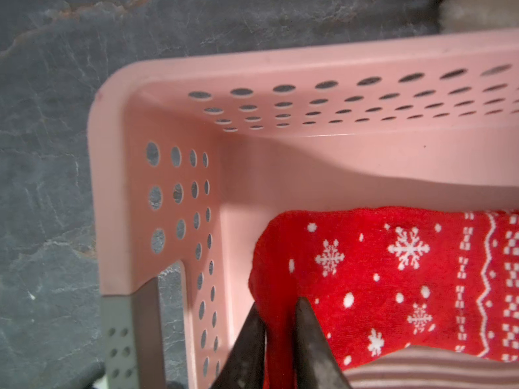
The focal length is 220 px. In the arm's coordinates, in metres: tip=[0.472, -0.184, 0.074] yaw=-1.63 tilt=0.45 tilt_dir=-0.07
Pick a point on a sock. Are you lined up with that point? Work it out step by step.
Sock: pixel (392, 273)
Going straight down, the gripper lands at: (279, 313)
Offset right in the picture ≈ 0.065 m
Offset up in the picture ≈ 0.004 m
Picture right, in the arm's axes = (cos(yaw), sin(yaw)) = (cos(-1.63), sin(-1.63)) = (-0.059, -0.998)
Picture up, in the arm's axes = (-sin(yaw), cos(yaw)) = (0.998, -0.059)
Move = offset right × picture right + offset up × picture up = 0.065 × (-0.059, -0.998) + 0.004 × (0.998, -0.059) = (0.000, -0.065) m
Goal = tip + move = (0.472, -0.184) + (0.000, -0.065) = (0.472, -0.249) m
Distance to move = √(0.000² + (-0.065)²) = 0.065 m
Lined up (within 0.02 m)? 0.065 ≥ 0.02, so no
